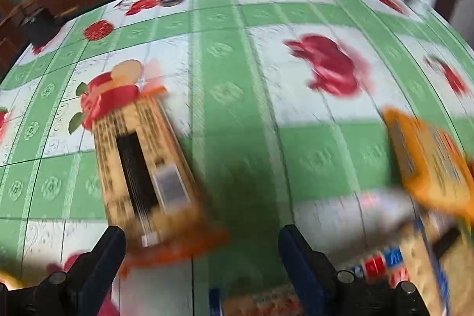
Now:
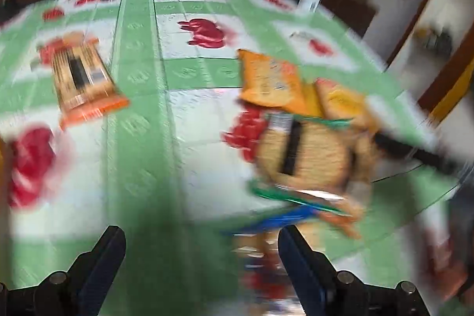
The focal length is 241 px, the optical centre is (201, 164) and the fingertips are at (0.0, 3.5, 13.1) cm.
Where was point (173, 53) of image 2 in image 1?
[291, 111]
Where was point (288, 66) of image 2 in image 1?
[449, 139]
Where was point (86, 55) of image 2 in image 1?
[146, 127]
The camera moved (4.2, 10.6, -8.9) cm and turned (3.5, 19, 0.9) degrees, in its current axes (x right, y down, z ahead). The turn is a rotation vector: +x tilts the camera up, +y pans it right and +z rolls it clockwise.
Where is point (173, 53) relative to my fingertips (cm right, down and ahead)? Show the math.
Same point in image 1: (291, 111)
Lens distortion: too large to triangulate
Depth ≈ 27.0 cm
Right of the camera ≈ -3.4 cm
Down from the camera ≈ -13.4 cm
Offset = (right, down, depth) − fingertips = (-3.4, -13.4, 27.0) − (0.0, 3.5, 13.1) = (-3.4, -16.9, 13.9) cm
Between the fingers? no
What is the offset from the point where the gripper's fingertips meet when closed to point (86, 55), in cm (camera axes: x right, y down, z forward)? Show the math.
Same point in image 1: (146, 127)
Lens distortion: too large to triangulate
Depth ≈ 22.5 cm
Right of the camera ≈ -12.6 cm
Down from the camera ≈ -12.0 cm
Offset = (right, down, depth) − fingertips = (-12.6, -12.0, 22.5) − (0.0, 3.5, 13.1) = (-12.6, -15.5, 9.4) cm
Between the fingers? no
